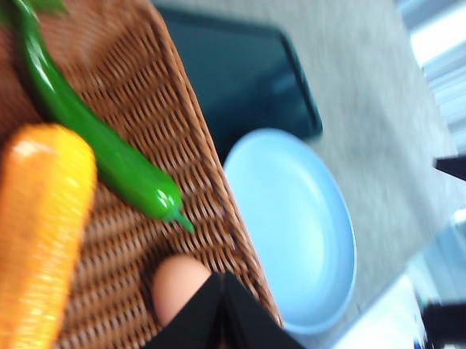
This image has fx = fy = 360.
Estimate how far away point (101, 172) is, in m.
0.249
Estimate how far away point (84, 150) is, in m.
0.213
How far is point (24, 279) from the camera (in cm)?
17.4
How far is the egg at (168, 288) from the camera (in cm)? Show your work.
Real size ≈ 4.1 cm
Edge pixels: (154, 305), (195, 259)
Apparent size = sqrt((195 - 154)^2 + (305 - 259)^2) = 62 px
Distance from the camera = focal length * real size / apparent size = 360 * 4.1 / 62 = 23.8 cm
